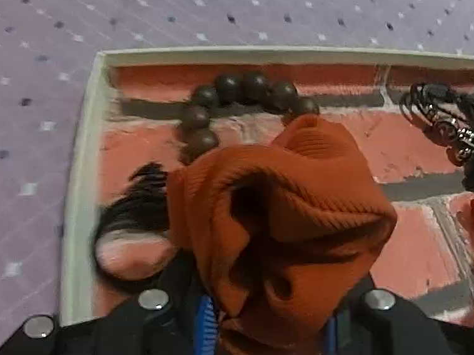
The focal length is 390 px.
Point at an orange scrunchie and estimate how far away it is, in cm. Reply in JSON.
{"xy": [286, 222], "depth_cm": 7.9}
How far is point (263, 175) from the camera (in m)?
0.08
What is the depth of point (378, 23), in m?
0.37
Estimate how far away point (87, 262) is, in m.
0.16
